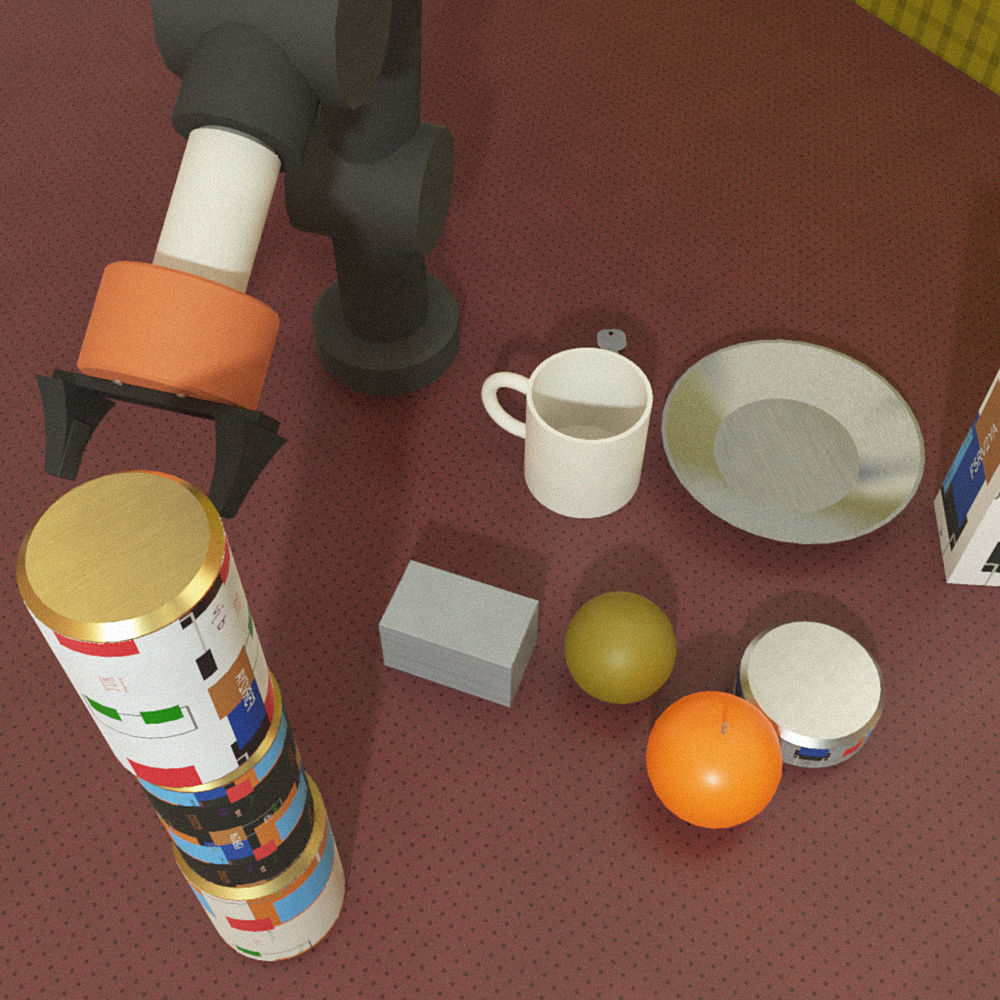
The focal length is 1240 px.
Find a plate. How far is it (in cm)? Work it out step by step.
Position in the image: (793, 441)
Edges: (667, 399), (918, 483)
Size in the image = sqrt((918 - 667)**2 + (483 - 399)**2) = 265 px
Real size ~ 17.7 cm
Distance from the camera = focal length * real size / size in the image = 1240 * 17.7 / 265 = 82.8 cm
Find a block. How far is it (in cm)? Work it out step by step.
Position in the image: (459, 632)
Edges: (387, 608), (530, 656)
Size in the image = sqrt((530 - 387)**2 + (656 - 608)**2) = 151 px
Real size ~ 9.1 cm
Distance from the camera = focal length * real size / size in the image = 1240 * 9.1 / 151 = 74.7 cm
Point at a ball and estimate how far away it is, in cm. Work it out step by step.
Position in the image: (620, 647)
Edges: (564, 648), (675, 648)
Size in the image = 675 - 564 = 111 px
Real size ~ 6.5 cm
Distance from the camera = focal length * real size / size in the image = 1240 * 6.5 / 111 = 72.6 cm
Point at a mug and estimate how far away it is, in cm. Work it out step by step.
Position in the image: (585, 411)
Edges: (554, 355), (605, 514)
Size in the image = sqrt((605 - 554)**2 + (514 - 355)**2) = 167 px
Real size ~ 11.2 cm
Distance from the camera = focal length * real size / size in the image = 1240 * 11.2 / 167 = 83.2 cm
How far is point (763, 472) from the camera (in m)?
0.852
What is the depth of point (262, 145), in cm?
56.2
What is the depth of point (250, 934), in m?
0.621
